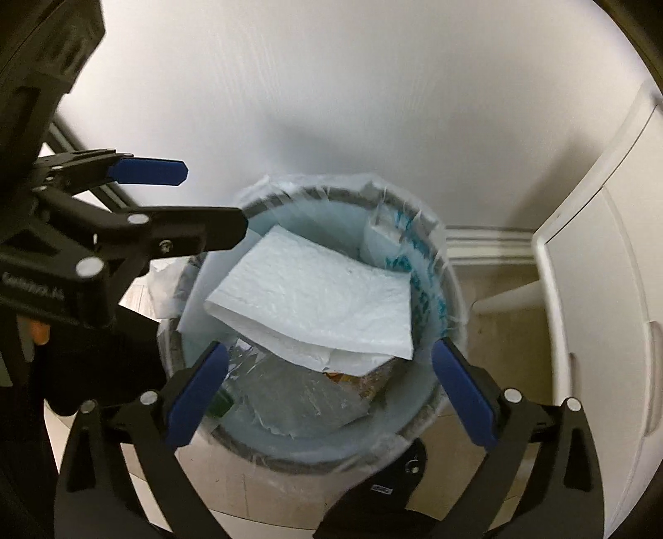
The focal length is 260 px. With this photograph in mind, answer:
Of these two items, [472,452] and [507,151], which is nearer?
[507,151]

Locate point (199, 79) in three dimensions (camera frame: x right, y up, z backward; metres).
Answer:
(-0.146, 0.220, -0.191)

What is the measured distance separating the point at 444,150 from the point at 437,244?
197 mm

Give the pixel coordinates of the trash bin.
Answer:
(447, 397)

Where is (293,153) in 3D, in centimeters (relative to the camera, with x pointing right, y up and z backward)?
(-4.9, 16.9, -32.0)

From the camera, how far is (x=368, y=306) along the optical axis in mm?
174

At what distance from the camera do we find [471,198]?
0.39 meters

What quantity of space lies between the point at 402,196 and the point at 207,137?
0.26 meters

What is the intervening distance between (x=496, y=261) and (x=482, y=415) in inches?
20.93

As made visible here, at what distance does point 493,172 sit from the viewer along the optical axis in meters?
0.32

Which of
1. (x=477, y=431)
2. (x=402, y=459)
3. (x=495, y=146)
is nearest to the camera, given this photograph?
(x=477, y=431)

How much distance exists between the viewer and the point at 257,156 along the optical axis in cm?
32.1

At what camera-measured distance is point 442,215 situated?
0.45 m

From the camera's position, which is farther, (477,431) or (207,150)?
(207,150)

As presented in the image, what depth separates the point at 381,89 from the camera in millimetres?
220

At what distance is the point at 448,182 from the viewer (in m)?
0.36

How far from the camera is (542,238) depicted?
226mm

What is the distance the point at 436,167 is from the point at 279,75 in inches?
10.00
